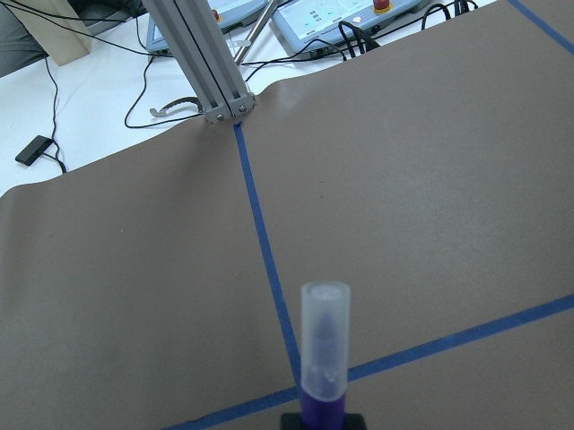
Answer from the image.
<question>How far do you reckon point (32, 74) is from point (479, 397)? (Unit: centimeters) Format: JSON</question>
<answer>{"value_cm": 124.9}</answer>
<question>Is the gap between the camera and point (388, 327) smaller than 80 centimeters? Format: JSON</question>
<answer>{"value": true}</answer>
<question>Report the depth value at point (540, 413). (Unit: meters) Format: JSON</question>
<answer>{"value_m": 0.286}</answer>
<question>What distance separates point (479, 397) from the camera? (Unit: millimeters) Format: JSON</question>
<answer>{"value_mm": 302}</answer>
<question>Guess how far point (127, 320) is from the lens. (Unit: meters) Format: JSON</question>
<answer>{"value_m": 0.432}</answer>
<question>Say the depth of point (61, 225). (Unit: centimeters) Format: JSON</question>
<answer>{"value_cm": 55.0}</answer>
